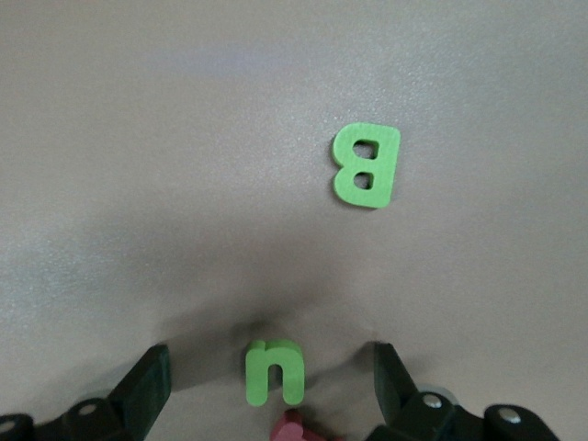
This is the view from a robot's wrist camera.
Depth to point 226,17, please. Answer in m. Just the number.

0.134

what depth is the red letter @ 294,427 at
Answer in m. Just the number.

0.141

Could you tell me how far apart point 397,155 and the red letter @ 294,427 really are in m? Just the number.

0.116

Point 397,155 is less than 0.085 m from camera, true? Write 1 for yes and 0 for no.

0

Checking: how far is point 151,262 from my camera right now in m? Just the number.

0.142

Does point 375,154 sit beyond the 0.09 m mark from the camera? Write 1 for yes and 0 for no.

1

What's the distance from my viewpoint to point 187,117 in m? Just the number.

0.137

